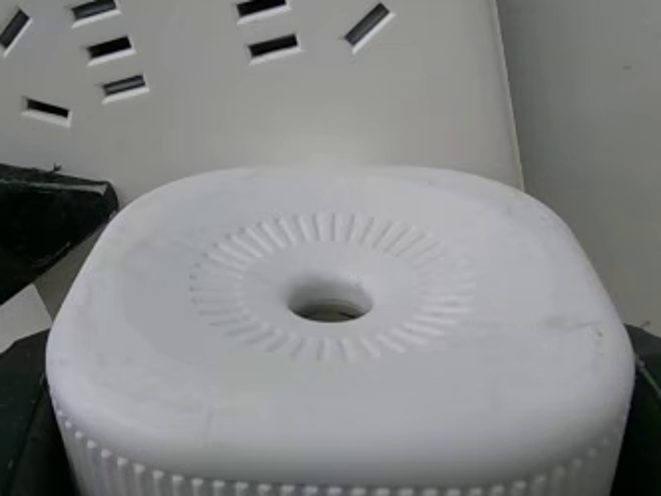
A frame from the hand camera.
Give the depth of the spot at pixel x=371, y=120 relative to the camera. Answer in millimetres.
118 millimetres
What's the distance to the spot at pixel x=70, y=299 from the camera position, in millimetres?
80 millimetres
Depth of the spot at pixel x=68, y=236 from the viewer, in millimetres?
131 millimetres
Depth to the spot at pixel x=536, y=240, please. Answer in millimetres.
91 millimetres
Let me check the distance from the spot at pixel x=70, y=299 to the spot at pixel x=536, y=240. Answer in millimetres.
52 millimetres
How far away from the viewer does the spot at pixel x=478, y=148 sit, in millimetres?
119 millimetres
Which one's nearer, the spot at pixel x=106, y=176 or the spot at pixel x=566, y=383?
the spot at pixel x=566, y=383
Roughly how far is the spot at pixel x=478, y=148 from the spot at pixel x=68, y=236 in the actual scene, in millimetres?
70 millimetres
